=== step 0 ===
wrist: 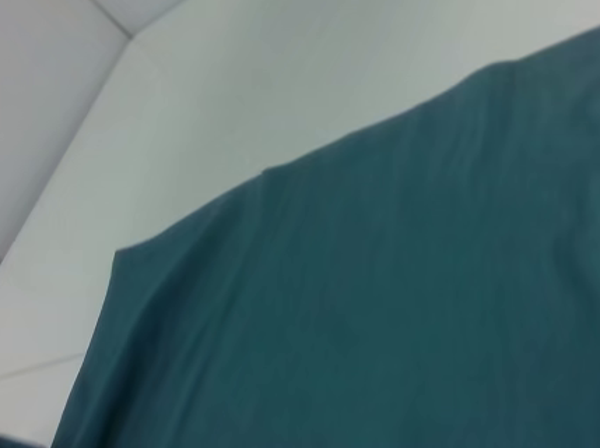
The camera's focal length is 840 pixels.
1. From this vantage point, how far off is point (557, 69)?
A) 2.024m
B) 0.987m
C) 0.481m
C) 0.481m
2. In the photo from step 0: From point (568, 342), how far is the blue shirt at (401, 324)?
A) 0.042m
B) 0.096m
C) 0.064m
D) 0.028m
B) 0.096m
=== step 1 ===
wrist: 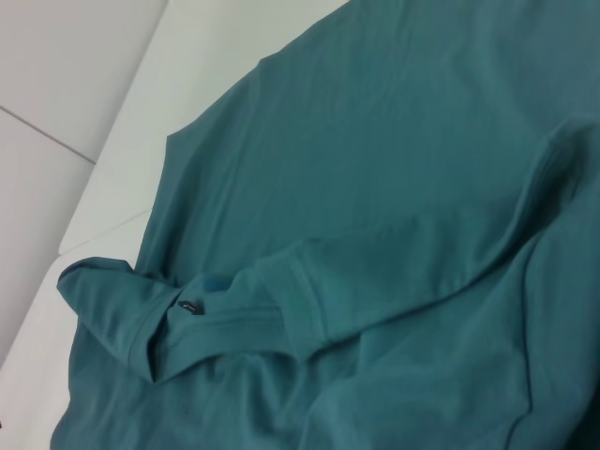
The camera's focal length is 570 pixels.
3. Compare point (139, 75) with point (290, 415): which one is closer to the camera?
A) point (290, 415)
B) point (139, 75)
A) point (290, 415)
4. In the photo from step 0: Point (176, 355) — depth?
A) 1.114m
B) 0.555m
B) 0.555m
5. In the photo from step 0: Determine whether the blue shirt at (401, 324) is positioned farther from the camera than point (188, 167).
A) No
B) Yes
A) No
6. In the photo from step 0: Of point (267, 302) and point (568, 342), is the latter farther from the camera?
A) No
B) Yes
A) No
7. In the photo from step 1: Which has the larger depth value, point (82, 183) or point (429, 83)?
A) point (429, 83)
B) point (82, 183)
B) point (82, 183)
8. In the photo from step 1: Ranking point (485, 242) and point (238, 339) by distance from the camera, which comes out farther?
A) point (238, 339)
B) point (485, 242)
A) point (238, 339)
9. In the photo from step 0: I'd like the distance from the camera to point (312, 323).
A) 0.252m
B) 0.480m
B) 0.480m
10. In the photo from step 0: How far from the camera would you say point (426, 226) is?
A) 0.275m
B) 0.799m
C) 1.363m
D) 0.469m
D) 0.469m
